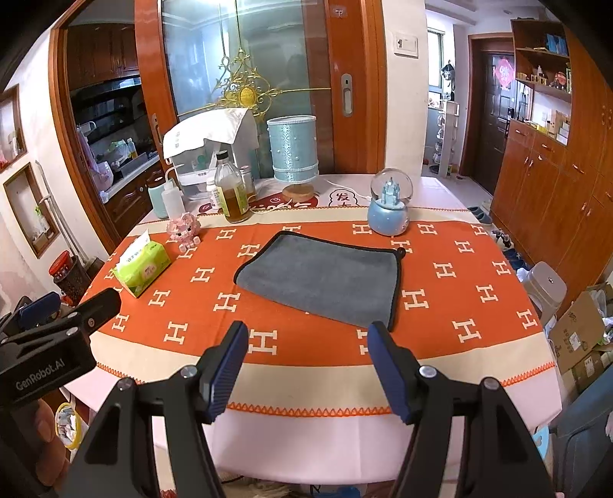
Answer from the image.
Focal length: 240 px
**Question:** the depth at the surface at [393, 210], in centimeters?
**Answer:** approx. 48.8 cm

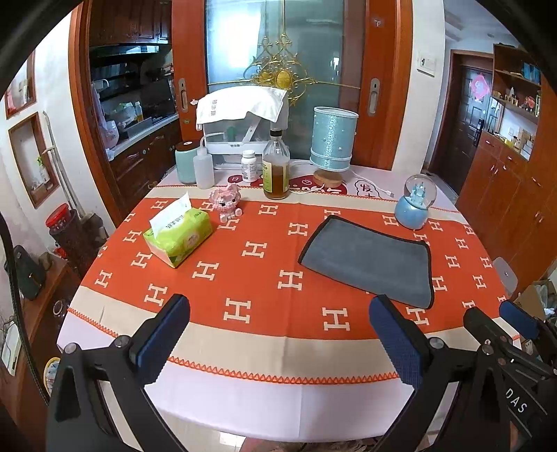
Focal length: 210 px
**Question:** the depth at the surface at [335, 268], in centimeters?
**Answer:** approx. 41.8 cm

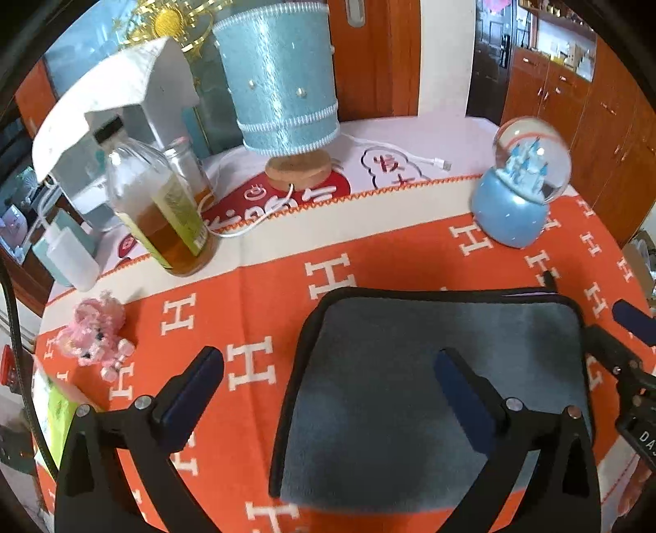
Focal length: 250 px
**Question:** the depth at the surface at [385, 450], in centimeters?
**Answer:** approx. 14.9 cm

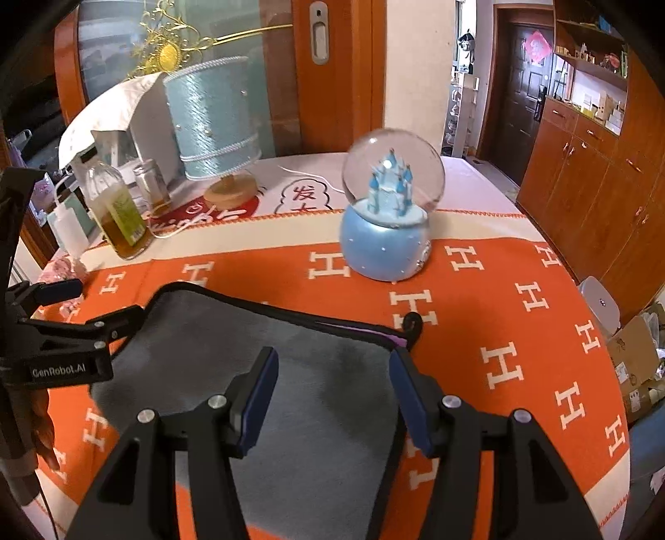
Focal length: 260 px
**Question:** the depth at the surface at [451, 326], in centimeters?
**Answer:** approx. 23.7 cm

